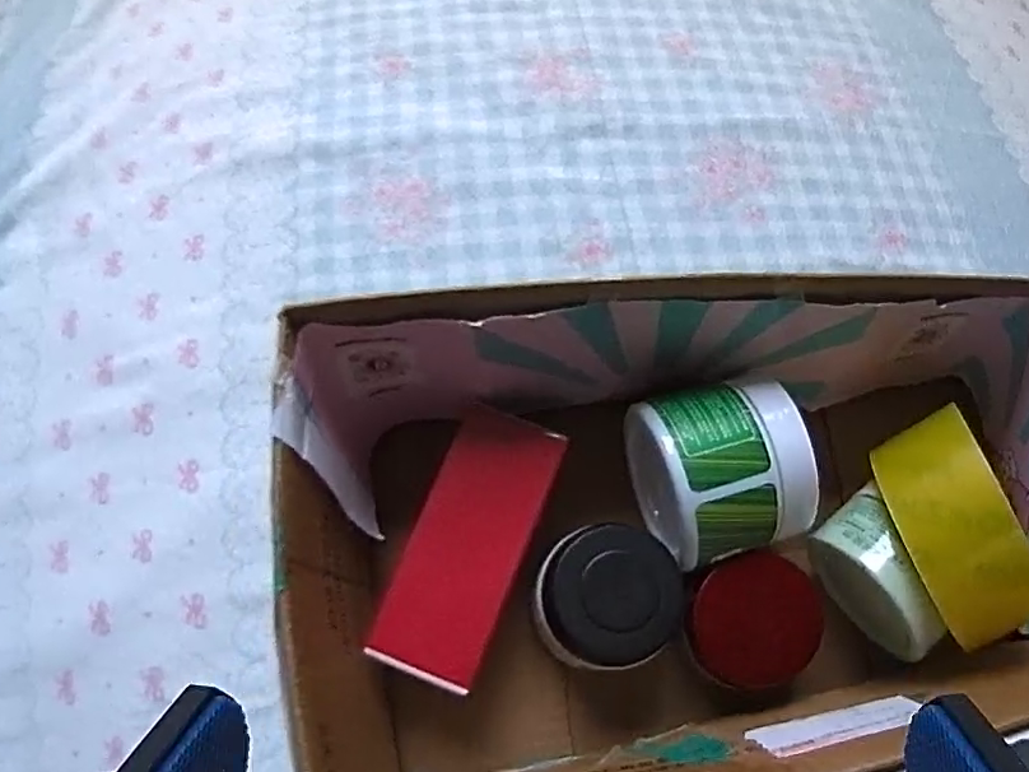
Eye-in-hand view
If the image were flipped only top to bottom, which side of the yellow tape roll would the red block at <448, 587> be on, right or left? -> Left
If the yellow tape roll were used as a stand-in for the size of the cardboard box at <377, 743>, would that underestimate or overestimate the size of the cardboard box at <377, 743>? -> Underestimate
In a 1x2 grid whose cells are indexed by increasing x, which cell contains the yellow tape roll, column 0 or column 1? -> Column 1
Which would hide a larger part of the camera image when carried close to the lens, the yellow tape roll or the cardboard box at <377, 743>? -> The cardboard box
